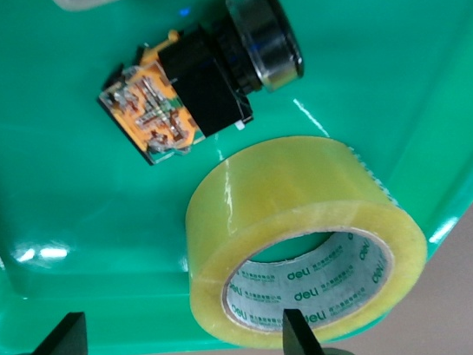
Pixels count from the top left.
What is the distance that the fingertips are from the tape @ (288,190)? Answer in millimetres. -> 81
